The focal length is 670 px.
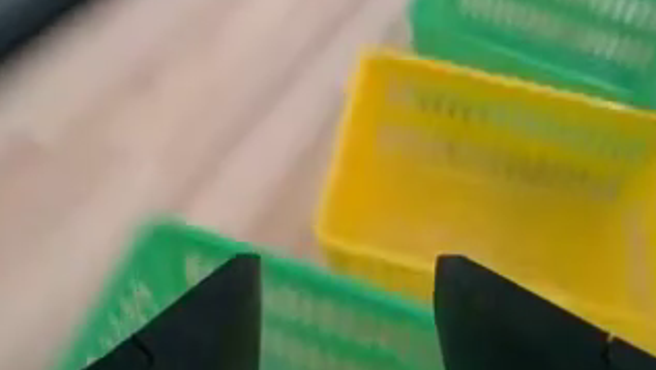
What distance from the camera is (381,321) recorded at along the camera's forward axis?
22.8cm

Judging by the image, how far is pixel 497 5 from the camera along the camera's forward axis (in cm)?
41.2

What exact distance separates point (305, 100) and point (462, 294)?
0.276 metres

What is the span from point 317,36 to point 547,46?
141 mm

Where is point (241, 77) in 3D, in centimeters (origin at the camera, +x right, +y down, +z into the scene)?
(-4.8, -5.9, 36.5)

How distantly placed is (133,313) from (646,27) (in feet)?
1.088

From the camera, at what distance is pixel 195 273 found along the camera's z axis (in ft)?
0.772

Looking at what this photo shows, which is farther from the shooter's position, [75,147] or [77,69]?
[77,69]

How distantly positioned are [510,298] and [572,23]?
1.178 feet

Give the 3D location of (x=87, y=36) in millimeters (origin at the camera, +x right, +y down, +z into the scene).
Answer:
(-136, -84, 370)

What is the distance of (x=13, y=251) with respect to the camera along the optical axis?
0.276 metres

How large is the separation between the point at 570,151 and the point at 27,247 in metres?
0.249

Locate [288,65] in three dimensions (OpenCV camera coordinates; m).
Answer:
(-0.023, -0.068, 0.376)

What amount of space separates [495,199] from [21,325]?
0.722 ft

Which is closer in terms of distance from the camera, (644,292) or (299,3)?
(644,292)

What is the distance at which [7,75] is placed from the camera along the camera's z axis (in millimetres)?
340

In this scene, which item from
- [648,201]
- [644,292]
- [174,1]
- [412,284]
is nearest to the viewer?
[412,284]

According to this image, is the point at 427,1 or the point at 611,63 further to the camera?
the point at 611,63

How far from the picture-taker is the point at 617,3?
39.3cm

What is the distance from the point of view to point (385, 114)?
32.2 cm

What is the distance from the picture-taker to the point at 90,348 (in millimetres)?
199

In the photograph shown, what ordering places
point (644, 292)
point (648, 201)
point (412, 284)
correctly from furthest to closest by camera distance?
point (648, 201)
point (644, 292)
point (412, 284)

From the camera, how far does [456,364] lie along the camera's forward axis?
97mm
